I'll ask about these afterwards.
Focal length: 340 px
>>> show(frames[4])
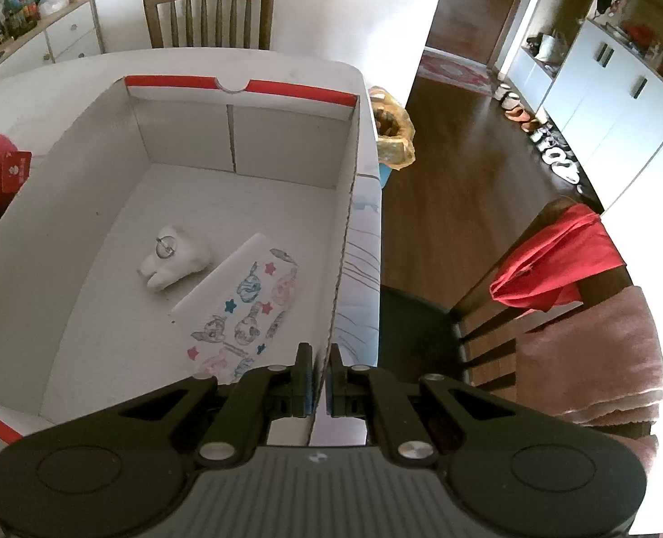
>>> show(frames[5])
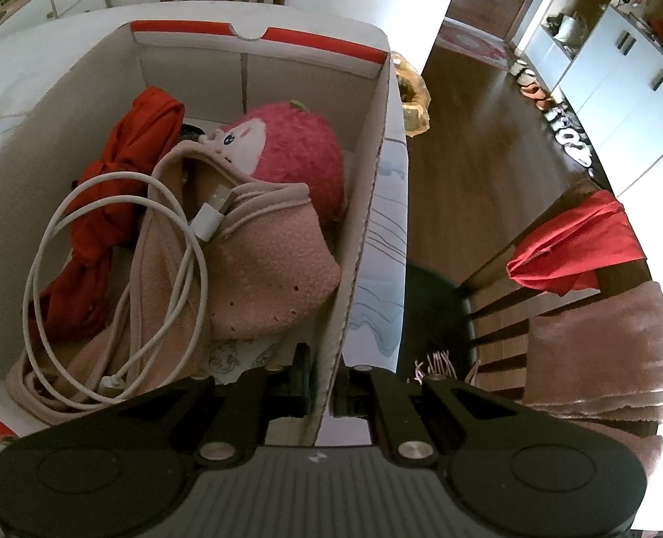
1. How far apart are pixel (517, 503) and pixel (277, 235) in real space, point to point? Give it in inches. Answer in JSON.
{"answer_in": 5.1}
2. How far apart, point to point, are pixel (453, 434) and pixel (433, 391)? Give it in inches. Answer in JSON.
{"answer_in": 0.6}
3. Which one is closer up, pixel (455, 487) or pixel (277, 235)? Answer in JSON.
{"answer": "pixel (455, 487)"}
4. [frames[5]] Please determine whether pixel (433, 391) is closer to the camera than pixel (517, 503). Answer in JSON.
{"answer": false}
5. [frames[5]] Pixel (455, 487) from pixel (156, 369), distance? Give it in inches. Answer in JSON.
{"answer_in": 5.7}
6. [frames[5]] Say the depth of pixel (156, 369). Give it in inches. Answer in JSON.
{"answer_in": 5.7}
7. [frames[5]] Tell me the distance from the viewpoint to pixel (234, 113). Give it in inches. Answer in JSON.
{"answer_in": 10.0}
